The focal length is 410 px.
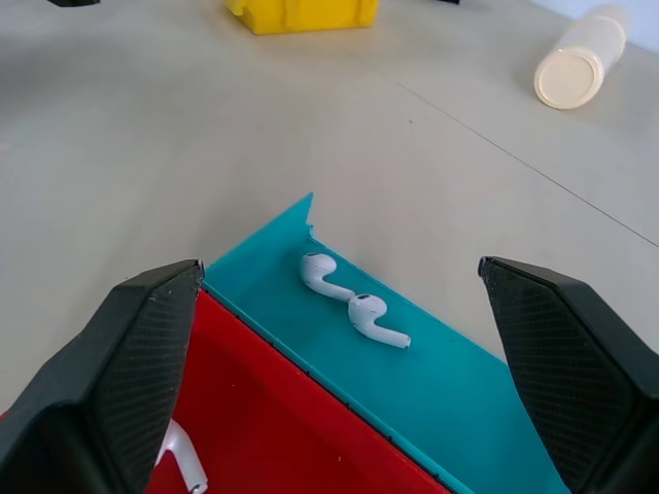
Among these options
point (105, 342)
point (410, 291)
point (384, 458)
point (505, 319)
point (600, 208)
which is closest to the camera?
point (105, 342)

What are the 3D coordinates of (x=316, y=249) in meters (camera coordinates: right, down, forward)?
(-0.005, 0.001, 0.213)

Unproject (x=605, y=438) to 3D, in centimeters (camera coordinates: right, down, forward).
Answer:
(4.2, 2.9, 6.0)

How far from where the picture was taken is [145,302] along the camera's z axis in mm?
71

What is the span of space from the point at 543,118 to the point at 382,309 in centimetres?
28.8

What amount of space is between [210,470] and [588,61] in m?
0.427

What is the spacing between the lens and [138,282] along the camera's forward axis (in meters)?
0.078

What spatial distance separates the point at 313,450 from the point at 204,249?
0.375 ft

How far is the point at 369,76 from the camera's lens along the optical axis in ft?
1.243

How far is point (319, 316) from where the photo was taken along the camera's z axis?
0.607ft

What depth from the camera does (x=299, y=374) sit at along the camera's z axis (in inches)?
5.13

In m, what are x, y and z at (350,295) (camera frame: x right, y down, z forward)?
(0.012, 0.022, 0.187)

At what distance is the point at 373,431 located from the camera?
120 mm

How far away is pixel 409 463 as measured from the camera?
4.55 inches

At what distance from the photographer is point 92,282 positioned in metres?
0.188

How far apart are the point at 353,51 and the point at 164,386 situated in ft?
1.351

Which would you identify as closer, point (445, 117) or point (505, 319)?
point (505, 319)

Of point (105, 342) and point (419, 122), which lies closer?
point (105, 342)

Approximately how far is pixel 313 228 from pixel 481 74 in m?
0.301

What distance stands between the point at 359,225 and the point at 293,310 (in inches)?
2.94

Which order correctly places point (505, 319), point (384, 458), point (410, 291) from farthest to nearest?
point (410, 291)
point (384, 458)
point (505, 319)

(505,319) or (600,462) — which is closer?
(600,462)

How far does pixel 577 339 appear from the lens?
2.60 inches
